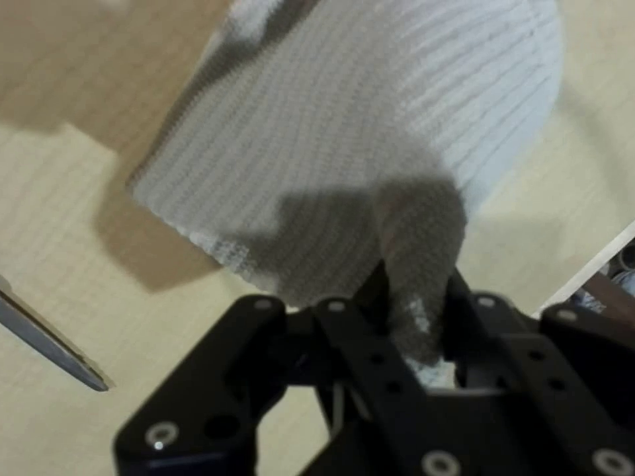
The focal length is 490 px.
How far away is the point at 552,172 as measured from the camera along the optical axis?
1.014 feet

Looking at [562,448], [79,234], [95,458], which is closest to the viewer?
[562,448]

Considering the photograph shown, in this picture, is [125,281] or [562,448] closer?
[562,448]

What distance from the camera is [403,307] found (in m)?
0.135

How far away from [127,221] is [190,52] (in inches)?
3.60

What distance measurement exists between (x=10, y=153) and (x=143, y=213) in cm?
6.4

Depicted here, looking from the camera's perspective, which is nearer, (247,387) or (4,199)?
(247,387)

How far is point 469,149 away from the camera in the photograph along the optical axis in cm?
13.7

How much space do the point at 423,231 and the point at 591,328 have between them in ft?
0.155

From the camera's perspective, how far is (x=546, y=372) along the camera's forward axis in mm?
93

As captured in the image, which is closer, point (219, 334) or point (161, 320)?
point (219, 334)

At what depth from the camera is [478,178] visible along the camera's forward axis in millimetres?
142

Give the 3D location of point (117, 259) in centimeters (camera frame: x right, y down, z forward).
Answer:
(-10.7, 1.1, 26.1)

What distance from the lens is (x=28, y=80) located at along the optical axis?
0.218 m

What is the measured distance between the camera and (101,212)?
0.248 metres

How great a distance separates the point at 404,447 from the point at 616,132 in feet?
1.014

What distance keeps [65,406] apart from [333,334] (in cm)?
25.1

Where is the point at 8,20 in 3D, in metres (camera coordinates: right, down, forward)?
(-0.132, -0.093, 0.209)

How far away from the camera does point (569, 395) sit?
0.086 metres

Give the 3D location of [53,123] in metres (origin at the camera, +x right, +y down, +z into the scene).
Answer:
(-0.122, -0.053, 0.226)

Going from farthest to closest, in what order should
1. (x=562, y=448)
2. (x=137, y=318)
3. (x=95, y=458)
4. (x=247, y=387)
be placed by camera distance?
(x=95, y=458)
(x=137, y=318)
(x=247, y=387)
(x=562, y=448)

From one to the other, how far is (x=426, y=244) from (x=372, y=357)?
0.046 meters

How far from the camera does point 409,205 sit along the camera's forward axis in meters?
0.136
